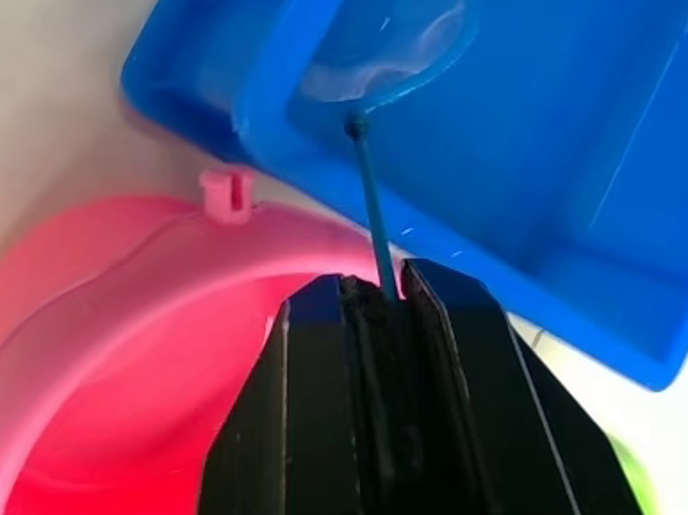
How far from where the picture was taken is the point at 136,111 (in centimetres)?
20.3

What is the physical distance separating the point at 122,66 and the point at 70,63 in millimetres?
14

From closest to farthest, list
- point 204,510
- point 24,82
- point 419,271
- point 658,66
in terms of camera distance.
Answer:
point 204,510 < point 419,271 < point 24,82 < point 658,66

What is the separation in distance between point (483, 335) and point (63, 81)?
0.532ft

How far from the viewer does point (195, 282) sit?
127mm

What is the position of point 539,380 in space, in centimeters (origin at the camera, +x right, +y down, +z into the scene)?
(1.9, 1.2, 6.7)

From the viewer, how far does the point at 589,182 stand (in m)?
0.296

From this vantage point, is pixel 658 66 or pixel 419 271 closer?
pixel 419 271

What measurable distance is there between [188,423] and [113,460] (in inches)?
0.95

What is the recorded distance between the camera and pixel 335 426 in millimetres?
61

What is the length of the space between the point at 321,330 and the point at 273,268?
6.2cm

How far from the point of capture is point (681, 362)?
24.5cm

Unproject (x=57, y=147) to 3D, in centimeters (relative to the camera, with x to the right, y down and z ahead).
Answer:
(-8.1, -3.1, 19.5)

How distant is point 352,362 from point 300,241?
0.069m

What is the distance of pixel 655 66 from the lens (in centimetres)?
29.4

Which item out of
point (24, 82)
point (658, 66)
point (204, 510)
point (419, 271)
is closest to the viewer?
point (204, 510)

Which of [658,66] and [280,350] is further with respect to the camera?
[658,66]

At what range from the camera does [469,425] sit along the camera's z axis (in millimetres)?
62

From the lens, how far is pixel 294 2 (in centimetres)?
12.5

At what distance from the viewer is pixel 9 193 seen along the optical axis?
192 millimetres

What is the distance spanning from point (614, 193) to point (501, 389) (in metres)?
0.247

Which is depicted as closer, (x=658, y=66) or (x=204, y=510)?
(x=204, y=510)

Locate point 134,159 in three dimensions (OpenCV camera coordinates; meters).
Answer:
(-0.063, -0.030, 0.208)
